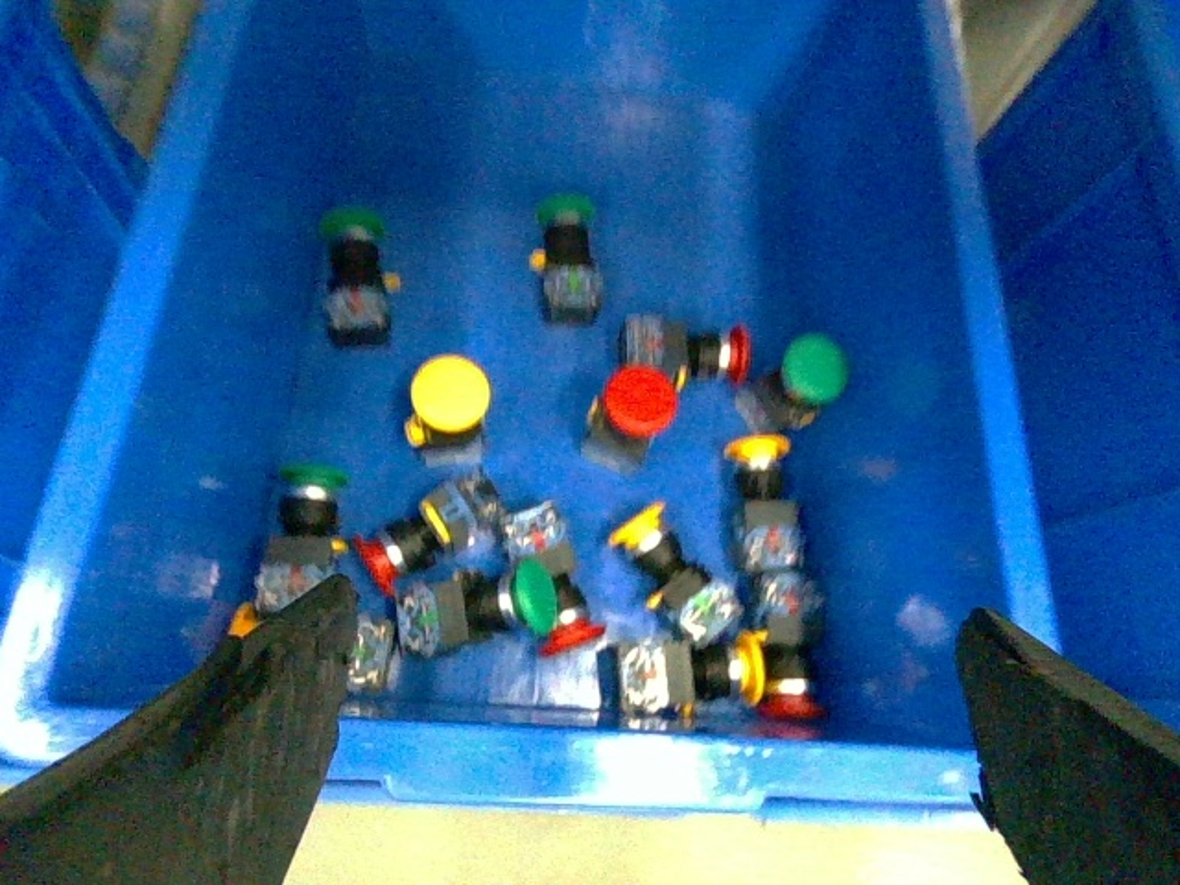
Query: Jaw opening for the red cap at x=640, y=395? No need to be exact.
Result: 0.04 meters
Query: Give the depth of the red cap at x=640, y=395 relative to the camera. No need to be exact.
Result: 0.38 meters
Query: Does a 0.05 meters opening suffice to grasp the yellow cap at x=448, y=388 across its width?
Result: Yes
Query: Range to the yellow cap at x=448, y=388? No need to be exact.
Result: 0.37 meters
